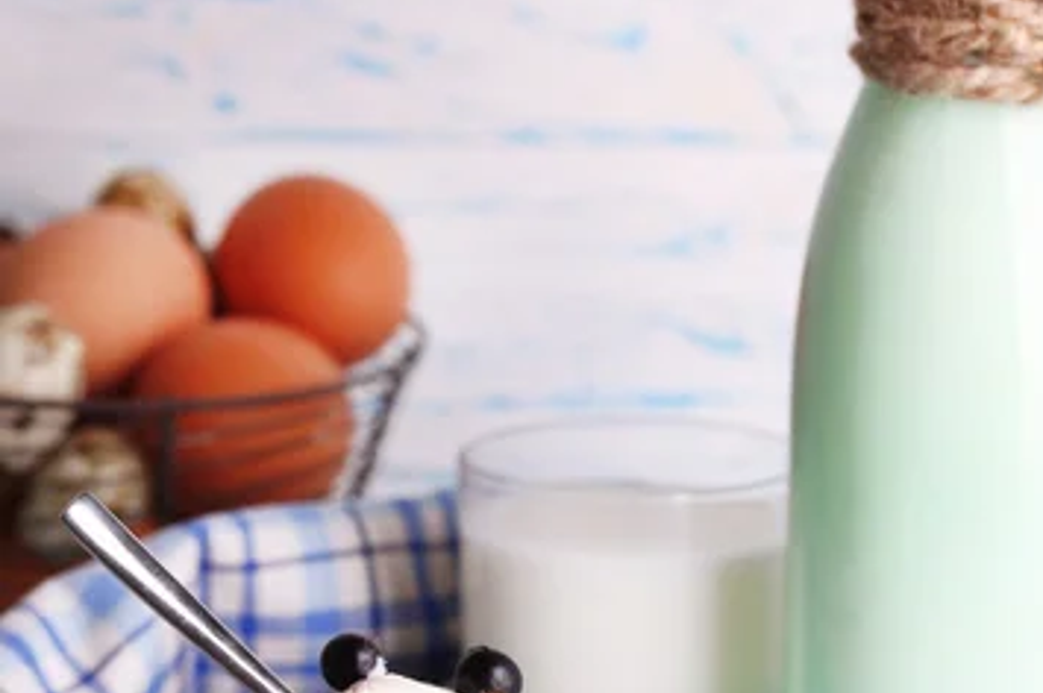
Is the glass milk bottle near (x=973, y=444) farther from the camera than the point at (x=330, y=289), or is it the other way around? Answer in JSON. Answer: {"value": "point at (x=330, y=289)"}
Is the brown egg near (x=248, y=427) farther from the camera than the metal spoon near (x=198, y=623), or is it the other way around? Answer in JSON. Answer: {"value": "brown egg"}
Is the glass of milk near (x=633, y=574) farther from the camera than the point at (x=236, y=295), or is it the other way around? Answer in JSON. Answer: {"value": "point at (x=236, y=295)"}
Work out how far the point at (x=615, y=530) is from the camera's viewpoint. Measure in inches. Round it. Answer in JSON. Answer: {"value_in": 34}
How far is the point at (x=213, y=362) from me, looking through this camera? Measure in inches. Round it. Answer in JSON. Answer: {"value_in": 38}
